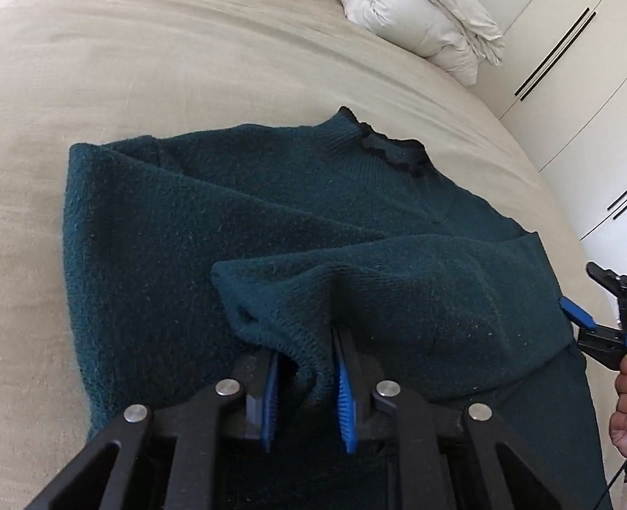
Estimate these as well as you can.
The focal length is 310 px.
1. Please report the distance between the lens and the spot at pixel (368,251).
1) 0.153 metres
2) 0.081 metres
1
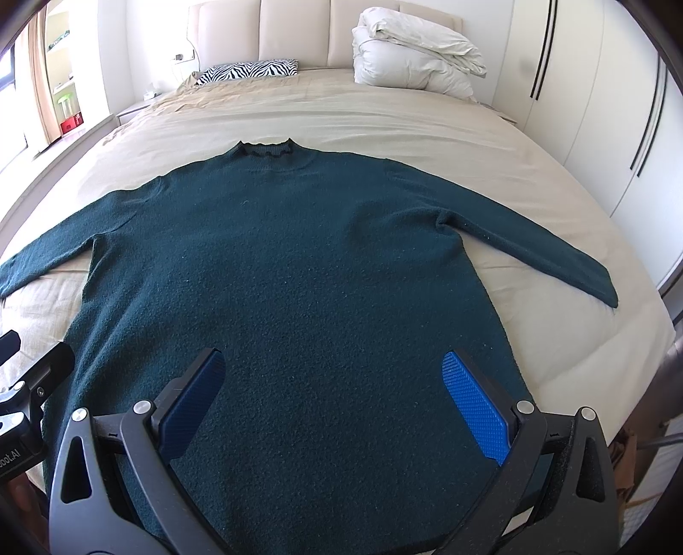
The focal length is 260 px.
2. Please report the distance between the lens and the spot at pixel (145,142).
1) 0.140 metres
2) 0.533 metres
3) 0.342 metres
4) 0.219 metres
2
